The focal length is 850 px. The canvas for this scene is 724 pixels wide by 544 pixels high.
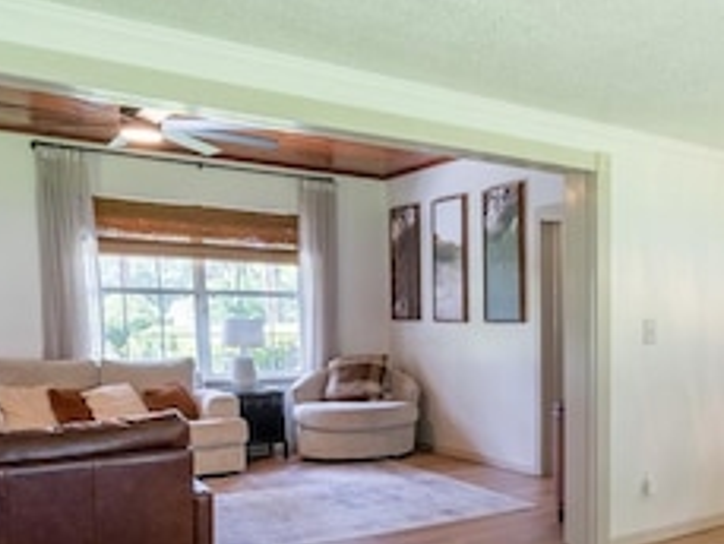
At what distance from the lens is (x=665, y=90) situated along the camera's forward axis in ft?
12.0

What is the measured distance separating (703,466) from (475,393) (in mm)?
3034

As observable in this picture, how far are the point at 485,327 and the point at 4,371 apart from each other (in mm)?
3609

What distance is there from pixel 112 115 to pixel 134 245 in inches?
57.8

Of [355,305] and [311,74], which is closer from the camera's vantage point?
[311,74]

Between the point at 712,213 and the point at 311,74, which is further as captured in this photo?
the point at 712,213

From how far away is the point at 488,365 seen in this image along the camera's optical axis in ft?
24.3

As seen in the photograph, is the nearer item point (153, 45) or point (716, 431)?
point (153, 45)

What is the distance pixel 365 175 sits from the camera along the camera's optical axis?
8793 millimetres

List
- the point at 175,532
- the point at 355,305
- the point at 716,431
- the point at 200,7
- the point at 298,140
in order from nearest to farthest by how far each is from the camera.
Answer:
the point at 200,7 < the point at 175,532 < the point at 716,431 < the point at 298,140 < the point at 355,305

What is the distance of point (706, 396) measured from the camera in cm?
475

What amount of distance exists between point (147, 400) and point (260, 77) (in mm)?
4326

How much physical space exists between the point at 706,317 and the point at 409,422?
3.67 meters

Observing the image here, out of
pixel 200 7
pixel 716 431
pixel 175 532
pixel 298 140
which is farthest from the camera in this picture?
pixel 298 140

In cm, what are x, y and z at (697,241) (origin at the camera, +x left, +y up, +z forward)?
(-193, 20, 474)

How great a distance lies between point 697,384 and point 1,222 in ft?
17.9

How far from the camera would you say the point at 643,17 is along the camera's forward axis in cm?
283

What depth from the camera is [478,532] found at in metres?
4.97

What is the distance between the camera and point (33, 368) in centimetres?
730

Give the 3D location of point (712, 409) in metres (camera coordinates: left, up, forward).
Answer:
(-2.09, -0.80, 4.77)

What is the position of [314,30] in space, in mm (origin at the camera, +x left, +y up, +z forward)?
(115, 820, 3315)

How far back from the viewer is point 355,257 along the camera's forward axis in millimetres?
8898

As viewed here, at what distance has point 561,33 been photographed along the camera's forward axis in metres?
3.07
